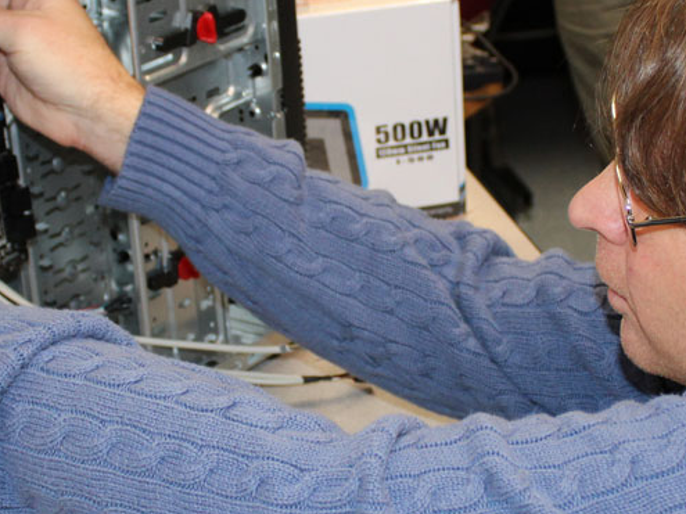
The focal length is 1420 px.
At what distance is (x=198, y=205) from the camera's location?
3.84ft

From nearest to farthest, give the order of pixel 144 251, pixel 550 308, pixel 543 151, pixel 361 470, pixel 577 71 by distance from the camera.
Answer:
pixel 361 470 → pixel 550 308 → pixel 144 251 → pixel 577 71 → pixel 543 151

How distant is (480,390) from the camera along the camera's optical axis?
3.81 feet

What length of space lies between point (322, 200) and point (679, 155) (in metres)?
0.41

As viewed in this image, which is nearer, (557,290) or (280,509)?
(280,509)

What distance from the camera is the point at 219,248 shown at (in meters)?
1.18

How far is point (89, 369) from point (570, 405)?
0.47 metres

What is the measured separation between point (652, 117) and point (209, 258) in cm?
47

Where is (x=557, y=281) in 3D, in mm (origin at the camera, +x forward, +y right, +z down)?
(1143, 174, 20)

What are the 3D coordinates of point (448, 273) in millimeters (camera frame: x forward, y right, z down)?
(1165, 87, 14)

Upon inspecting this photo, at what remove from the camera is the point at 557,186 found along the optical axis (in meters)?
3.62

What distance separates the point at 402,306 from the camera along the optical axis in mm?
1150

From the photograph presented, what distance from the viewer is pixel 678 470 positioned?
27.4 inches

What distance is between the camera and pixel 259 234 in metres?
1.16

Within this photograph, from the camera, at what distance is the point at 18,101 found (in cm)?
121

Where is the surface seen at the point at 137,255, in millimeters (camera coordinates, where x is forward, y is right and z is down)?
(1350, -193, -1)

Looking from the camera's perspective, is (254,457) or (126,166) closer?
(254,457)

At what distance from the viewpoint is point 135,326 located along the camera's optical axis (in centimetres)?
143

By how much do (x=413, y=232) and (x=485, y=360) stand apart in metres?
0.13

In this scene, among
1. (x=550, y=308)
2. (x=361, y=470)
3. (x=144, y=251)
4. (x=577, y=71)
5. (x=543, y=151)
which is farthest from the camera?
(x=543, y=151)

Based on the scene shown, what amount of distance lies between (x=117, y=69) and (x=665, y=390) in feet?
1.71

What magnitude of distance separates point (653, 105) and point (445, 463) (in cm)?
25
